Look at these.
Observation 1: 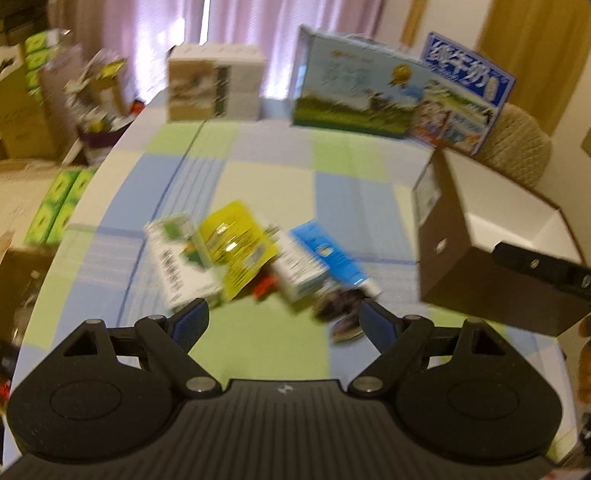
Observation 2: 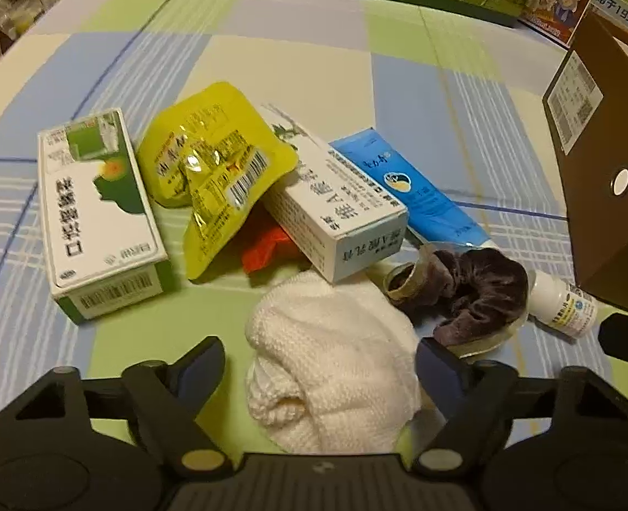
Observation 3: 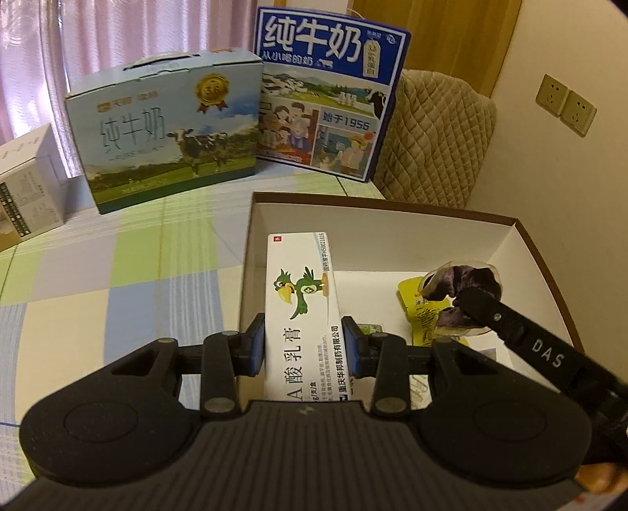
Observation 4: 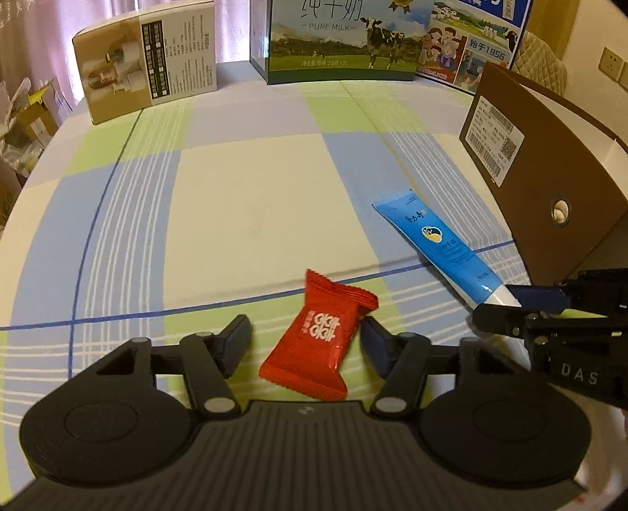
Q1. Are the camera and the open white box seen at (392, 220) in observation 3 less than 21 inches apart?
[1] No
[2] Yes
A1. [2]

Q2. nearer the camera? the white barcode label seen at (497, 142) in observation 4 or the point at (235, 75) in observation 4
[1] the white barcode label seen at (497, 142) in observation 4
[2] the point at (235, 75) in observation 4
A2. [1]

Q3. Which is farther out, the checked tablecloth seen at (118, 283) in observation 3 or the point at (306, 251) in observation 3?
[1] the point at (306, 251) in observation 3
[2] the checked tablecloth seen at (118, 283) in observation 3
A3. [2]

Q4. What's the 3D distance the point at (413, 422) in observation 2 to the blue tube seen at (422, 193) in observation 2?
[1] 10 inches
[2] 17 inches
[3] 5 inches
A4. [3]

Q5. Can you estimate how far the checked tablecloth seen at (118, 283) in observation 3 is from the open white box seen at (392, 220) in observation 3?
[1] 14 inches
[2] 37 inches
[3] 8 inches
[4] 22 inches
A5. [1]

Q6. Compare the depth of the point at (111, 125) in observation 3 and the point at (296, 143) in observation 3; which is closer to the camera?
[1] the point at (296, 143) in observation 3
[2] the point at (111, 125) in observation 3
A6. [2]

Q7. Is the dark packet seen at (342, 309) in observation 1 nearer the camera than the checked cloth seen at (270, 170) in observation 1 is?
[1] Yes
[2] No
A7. [1]

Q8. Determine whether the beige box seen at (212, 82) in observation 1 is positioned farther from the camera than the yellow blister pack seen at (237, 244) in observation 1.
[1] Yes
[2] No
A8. [1]

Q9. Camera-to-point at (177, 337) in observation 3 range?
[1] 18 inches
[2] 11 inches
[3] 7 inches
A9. [2]

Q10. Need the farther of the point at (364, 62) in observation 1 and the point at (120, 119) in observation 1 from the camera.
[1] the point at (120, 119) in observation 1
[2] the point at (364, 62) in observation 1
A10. [1]

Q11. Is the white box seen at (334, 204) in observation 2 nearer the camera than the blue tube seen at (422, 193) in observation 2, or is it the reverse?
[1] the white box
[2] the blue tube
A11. [1]

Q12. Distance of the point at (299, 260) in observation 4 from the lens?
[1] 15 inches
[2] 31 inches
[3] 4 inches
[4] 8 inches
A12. [4]

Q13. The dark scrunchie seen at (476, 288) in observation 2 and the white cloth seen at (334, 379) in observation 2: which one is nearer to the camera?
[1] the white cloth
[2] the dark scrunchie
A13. [1]

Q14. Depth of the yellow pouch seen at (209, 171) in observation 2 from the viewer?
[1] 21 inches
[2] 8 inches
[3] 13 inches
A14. [2]

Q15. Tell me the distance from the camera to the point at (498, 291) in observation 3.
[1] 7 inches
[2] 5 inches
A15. [1]

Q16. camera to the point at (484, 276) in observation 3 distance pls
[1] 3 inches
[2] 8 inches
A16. [2]

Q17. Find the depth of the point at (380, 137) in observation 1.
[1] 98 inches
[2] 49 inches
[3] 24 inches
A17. [3]

